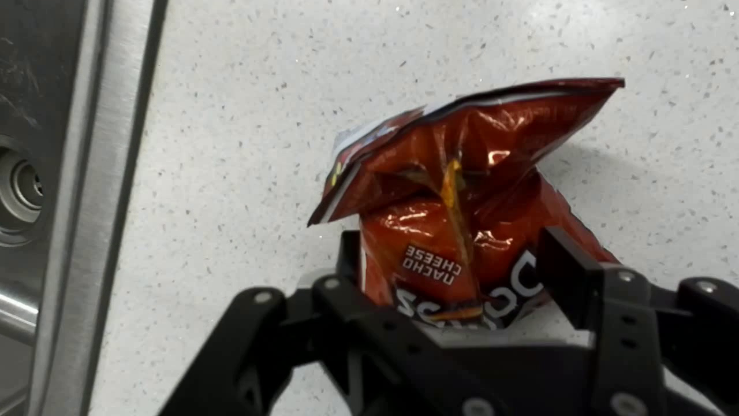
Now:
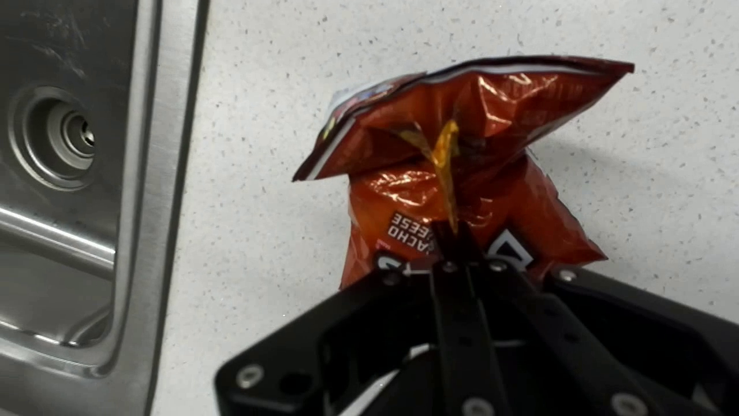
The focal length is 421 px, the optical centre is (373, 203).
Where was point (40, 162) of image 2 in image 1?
out of view
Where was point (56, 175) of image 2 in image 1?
[1, 230]
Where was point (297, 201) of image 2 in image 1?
[248, 285]
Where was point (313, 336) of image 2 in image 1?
on the gripper
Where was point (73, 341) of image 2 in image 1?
out of view
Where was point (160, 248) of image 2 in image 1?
[87, 332]
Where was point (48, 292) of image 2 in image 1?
out of view
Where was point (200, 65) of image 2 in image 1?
[142, 129]
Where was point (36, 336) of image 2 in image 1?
out of view
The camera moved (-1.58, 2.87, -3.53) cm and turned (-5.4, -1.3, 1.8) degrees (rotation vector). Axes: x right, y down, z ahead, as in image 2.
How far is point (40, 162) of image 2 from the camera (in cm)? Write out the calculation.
Same point in image 1: out of view, so can't triangulate
Estimated depth ~ 48.7 cm
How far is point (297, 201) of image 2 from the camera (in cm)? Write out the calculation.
Same point in image 1: (248, 285)
Lens distortion: small
Corrected for the turn = (248, 285) rotated by (5.4, 1.3, -1.8) degrees = (262, 248)
Parallax in y = 248 - 201 = 47 px
Pixels from centre = 248 - 203 = 45 px
Depth = (focal length * move down - pixels from centre * move ahead) / parallax = (421 * 2.87 - 45 * (-3.53)) / 47 = (1208.27 - (-158.85)) / 47 = 1367.12 / 47 = 29.1 cm
